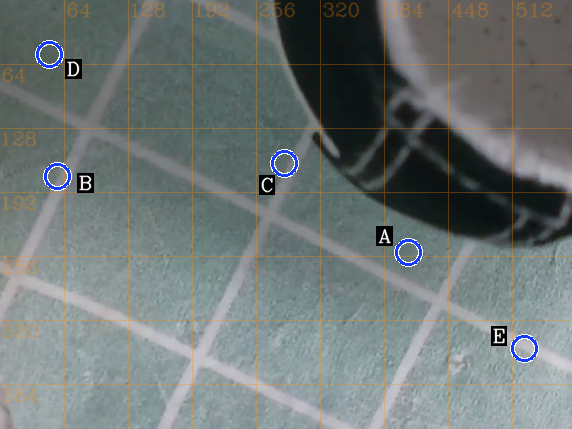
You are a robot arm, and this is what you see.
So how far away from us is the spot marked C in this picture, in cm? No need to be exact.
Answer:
Looks like 22cm.
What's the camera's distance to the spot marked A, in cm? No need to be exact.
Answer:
22cm.
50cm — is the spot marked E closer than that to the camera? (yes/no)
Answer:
yes
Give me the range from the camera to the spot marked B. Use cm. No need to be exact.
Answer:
Roughly 22cm.
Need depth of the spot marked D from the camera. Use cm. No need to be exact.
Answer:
It's about 22cm away.
